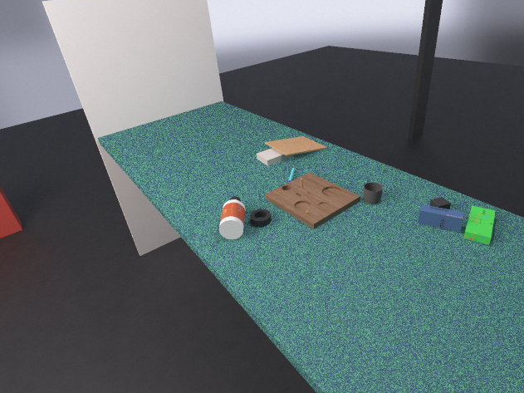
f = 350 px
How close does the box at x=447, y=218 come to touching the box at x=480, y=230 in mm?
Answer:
9 mm
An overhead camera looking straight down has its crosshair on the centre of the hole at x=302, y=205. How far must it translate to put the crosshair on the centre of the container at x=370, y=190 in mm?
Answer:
189 mm
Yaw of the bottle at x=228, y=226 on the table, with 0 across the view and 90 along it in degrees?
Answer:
89 degrees
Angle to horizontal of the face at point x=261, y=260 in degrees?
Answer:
0 degrees
